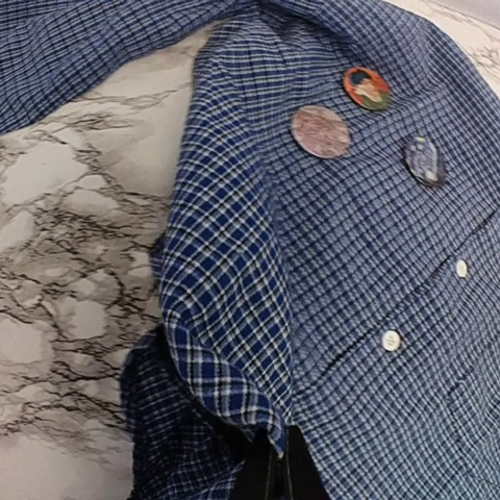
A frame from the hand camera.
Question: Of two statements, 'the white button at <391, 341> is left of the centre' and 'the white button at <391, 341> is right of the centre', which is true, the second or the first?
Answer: The second.

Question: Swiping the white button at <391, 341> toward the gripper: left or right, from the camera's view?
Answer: Left.

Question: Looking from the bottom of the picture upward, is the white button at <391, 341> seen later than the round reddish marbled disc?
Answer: No.

